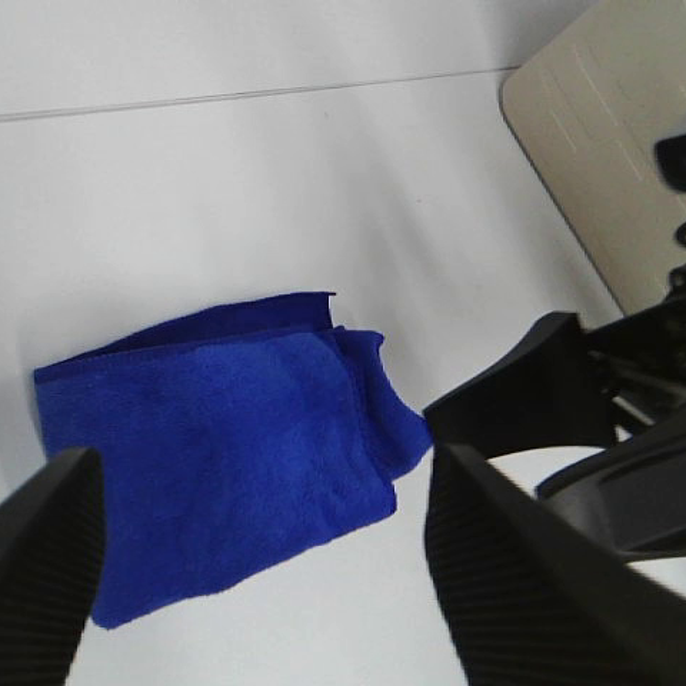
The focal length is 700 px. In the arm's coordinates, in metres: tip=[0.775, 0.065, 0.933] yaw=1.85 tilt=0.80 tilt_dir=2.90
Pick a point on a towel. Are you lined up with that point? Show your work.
Towel: pixel (253, 432)
Where the gripper would land, going straight down: (22, 521)
Error right in the picture ≈ 0.084 m
Error up in the picture ≈ 0.038 m
Picture right, in the arm's axes = (cos(yaw), sin(yaw)) = (cos(1.85), sin(1.85)) = (-0.276, 0.961)
Picture up, in the arm's axes = (-sin(yaw), cos(yaw)) = (-0.961, -0.276)
Move = error right × picture right + error up × picture up = 0.084 × (-0.276, 0.961) + 0.038 × (-0.961, -0.276) = (-0.060, 0.070) m
Goal = tip + move = (0.775, 0.065) + (-0.060, 0.070) = (0.715, 0.135) m
Length of the move = √((-0.060)² + 0.070²) = 0.092 m
Lined up (within 0.02 m)? 0.092 ≥ 0.02, so no
